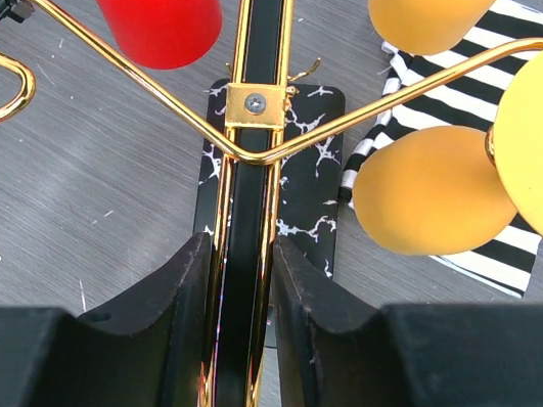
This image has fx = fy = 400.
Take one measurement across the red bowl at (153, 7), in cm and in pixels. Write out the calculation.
Real size ~ 8.0 cm
Opposite edges: (99, 7), (221, 7)
Size in the image = 221 - 99 = 122 px
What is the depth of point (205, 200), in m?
0.402
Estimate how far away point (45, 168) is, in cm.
43.4
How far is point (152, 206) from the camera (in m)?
0.422
